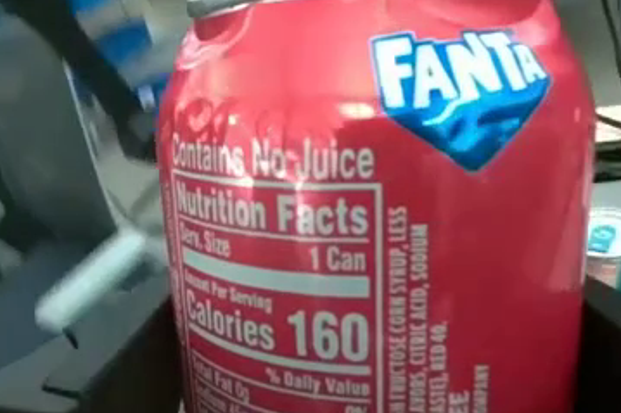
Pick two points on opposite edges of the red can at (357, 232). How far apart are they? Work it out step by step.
Real size ≈ 5.3 cm
Endpoints: (168, 232), (585, 232)
Size in the image = 585 − 168 = 417 px
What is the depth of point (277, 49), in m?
0.06
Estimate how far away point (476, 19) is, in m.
0.06
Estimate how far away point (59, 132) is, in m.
1.15
